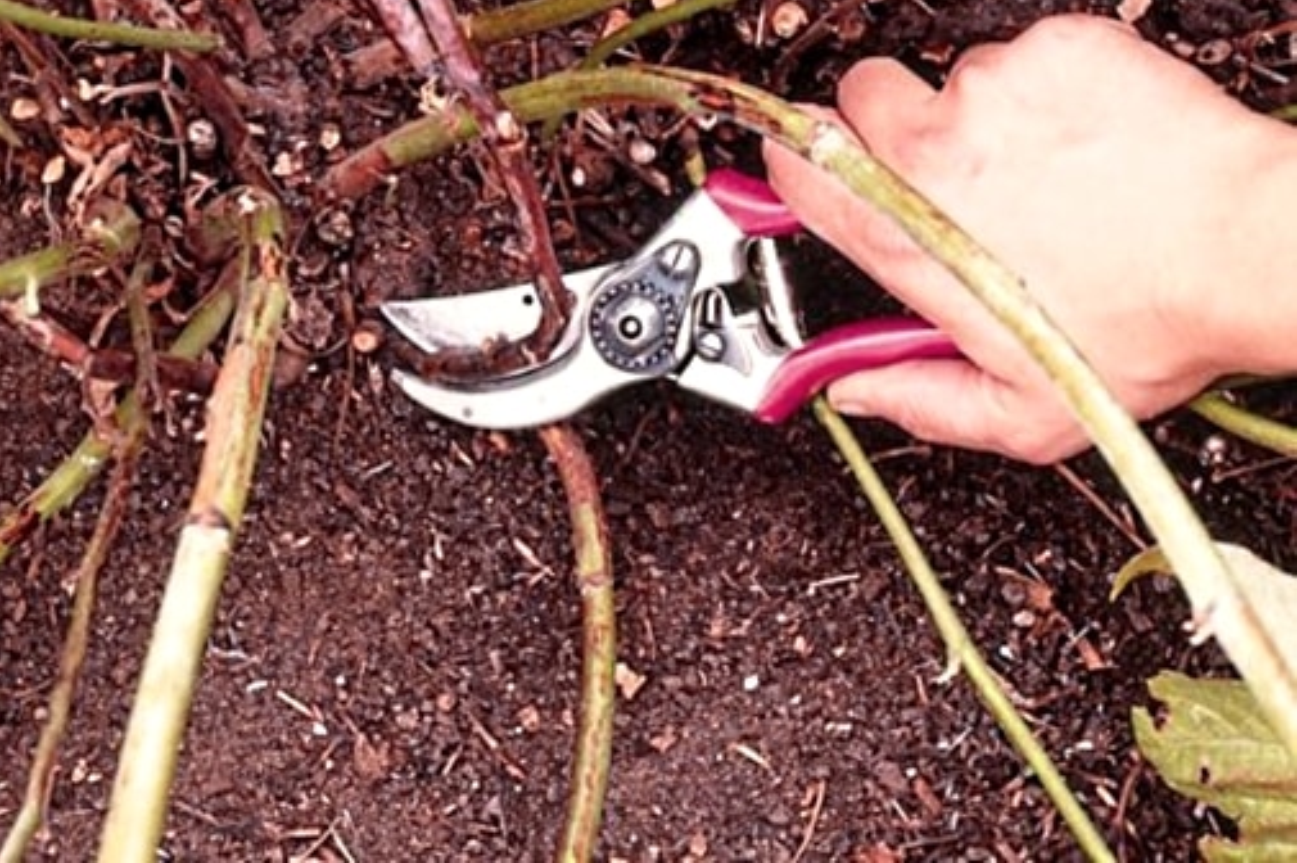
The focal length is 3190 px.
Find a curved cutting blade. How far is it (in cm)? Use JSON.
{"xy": [520, 391], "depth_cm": 94.2}
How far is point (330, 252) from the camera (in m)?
0.988
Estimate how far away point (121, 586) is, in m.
0.990
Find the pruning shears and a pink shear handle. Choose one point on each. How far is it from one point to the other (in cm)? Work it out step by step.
Pruning shears: pixel (661, 324), depth ≈ 93.2 cm
Pink shear handle: pixel (848, 360), depth ≈ 91.6 cm
Offset across the image ≈ 5.4 cm
Depth offset = 93.2 - 91.6 = 1.6 cm
Total distance = sqrt(offset across the image^2 + depth offset^2) = sqrt(5.4^2 + 1.6^2) = 5.6 cm
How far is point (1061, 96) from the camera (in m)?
0.894
